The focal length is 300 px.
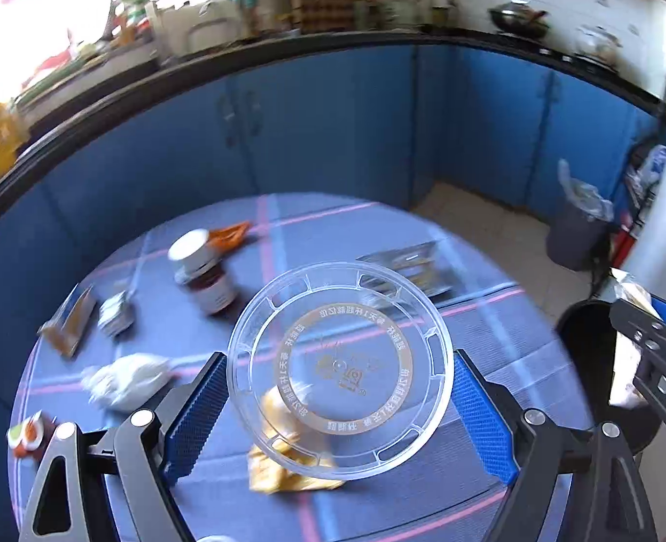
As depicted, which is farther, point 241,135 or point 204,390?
point 241,135

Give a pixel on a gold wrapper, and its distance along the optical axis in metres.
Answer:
(266, 476), 0.146 metres

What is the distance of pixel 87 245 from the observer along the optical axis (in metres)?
0.381

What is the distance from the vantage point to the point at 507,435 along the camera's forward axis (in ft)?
0.201

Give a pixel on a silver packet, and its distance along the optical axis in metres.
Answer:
[413,268], 0.254 metres

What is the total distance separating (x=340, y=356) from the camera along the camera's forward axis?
0.119m

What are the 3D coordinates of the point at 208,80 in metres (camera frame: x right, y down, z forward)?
(-0.221, -0.339, 0.427)

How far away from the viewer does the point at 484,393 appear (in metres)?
0.080

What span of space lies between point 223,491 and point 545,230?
61.13 inches

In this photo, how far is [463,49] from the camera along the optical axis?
0.957 meters

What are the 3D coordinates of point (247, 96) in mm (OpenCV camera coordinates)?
(-166, -341, 502)

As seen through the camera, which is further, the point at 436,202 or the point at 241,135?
the point at 436,202

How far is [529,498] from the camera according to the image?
0.126 feet

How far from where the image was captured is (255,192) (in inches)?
25.11

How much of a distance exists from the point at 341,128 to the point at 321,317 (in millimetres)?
745

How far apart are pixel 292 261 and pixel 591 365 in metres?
0.498

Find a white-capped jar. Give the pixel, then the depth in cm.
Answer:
(202, 274), 21.9 cm

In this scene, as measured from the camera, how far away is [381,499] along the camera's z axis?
0.142 m

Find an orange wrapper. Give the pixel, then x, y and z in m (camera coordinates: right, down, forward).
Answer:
(228,234), at (-0.113, -0.040, 0.313)

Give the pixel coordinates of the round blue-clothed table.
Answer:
[388,503]

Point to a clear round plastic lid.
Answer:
(339, 336)

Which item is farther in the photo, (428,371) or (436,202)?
(436,202)

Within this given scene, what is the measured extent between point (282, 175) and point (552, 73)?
113.7 centimetres
